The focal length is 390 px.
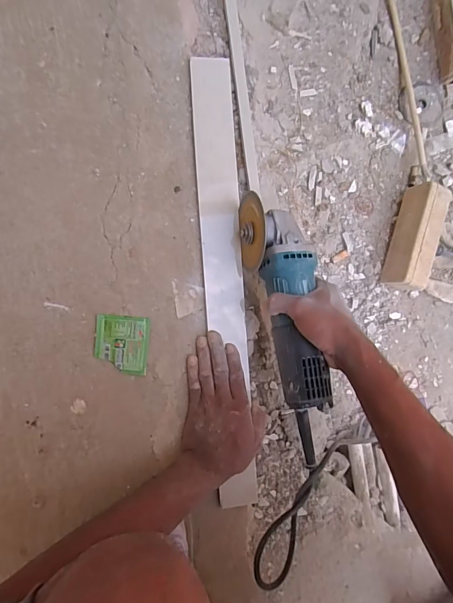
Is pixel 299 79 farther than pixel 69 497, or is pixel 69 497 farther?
pixel 299 79

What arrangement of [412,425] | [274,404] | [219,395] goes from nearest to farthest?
[412,425], [219,395], [274,404]

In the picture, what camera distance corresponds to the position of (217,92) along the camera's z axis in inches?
20.63

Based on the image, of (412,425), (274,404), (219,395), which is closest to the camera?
(412,425)

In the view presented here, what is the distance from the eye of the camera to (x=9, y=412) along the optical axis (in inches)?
19.69

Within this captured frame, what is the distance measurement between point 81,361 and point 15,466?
0.507 ft

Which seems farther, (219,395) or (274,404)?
(274,404)

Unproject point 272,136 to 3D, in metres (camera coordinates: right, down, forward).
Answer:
(0.069, -0.249, 0.587)

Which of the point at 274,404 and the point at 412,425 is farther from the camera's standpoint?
the point at 274,404

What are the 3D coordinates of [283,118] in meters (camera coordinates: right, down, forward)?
(0.087, -0.279, 0.594)

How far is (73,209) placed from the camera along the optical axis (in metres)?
0.509

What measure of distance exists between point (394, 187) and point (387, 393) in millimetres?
384

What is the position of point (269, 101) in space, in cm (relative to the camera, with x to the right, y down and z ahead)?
(6.5, -30.4, 59.1)

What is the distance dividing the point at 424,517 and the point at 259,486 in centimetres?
24.6

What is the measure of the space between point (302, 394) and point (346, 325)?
9.5 centimetres

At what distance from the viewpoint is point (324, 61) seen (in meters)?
0.612

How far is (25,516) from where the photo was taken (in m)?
0.496

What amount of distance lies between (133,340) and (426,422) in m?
0.347

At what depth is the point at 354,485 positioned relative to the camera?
574mm

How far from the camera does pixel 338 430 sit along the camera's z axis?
0.591m

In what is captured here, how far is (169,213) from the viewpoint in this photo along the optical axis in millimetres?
520

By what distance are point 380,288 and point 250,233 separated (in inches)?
10.24

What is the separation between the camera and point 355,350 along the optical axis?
40.5 cm
